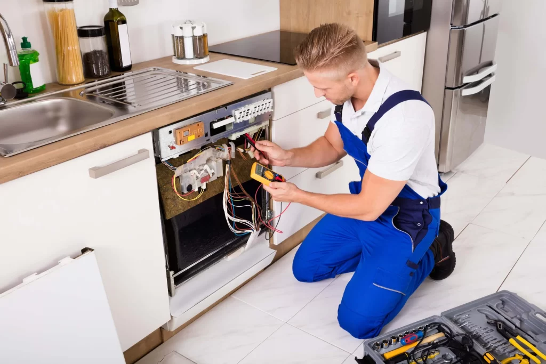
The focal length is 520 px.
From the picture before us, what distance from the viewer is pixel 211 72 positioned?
1.97m

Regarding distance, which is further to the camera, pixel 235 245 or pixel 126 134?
pixel 235 245

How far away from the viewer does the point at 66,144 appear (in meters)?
1.32

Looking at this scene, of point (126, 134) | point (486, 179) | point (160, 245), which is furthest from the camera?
point (486, 179)

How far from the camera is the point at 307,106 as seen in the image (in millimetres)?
2186

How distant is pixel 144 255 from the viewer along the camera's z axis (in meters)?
1.67

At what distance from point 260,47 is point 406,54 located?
0.82 metres

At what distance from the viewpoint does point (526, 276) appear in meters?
2.24

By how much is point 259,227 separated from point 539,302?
1.17m

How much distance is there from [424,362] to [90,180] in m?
1.19

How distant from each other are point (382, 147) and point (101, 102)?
906 mm

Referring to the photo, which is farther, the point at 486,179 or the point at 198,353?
the point at 486,179

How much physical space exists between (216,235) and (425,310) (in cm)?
89

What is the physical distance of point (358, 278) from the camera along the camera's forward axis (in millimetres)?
1942

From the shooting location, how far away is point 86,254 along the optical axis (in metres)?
1.42

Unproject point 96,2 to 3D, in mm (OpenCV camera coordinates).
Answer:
(-651, -662, 1915)

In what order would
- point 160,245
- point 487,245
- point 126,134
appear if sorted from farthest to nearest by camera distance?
point 487,245, point 160,245, point 126,134

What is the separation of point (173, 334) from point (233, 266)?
1.15 feet

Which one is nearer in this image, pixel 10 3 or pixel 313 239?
pixel 10 3

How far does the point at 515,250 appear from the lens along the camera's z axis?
95.9 inches

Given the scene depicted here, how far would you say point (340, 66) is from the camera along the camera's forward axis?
157 cm

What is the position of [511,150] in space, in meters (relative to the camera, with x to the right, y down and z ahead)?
(1.61, -0.21, 3.50)

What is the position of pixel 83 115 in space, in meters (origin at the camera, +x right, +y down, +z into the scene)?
(-0.62, -0.22, 1.71)
